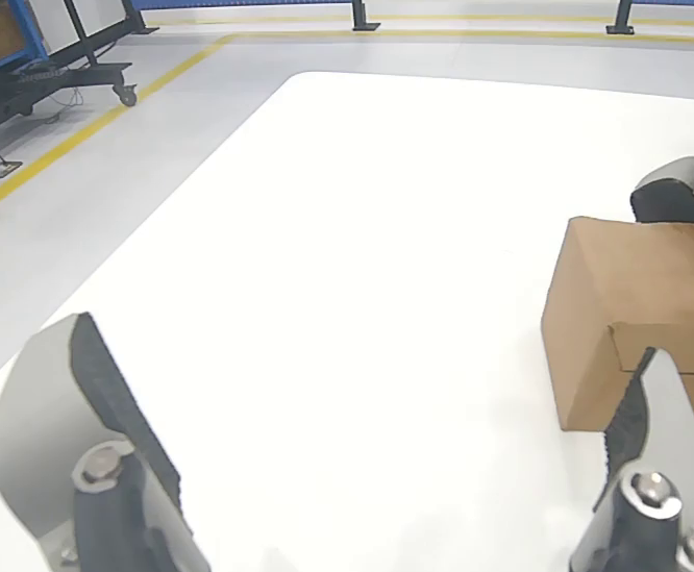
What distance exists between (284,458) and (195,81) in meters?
2.74

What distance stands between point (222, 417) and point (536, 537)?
0.17m

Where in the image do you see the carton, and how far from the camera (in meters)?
(677, 292), 0.202 meters

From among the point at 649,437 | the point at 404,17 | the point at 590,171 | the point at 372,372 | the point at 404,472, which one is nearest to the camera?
the point at 649,437

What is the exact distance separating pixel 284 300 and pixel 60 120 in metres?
2.54

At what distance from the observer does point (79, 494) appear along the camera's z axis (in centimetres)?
7.4

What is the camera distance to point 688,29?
2.54m

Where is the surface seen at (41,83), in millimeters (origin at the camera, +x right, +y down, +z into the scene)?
(-1334, -881, 2298)

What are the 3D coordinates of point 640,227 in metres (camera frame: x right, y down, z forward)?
(0.146, -0.030, 0.239)

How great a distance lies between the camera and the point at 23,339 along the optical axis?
1.26 metres

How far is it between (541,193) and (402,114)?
0.686ft

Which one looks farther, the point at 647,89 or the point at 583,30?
the point at 583,30

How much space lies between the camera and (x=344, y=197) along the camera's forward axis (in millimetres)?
441

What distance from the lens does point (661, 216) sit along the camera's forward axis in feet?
0.84

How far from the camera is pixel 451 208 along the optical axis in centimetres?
41.6

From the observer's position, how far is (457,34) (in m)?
2.84

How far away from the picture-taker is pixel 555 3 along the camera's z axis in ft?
8.78
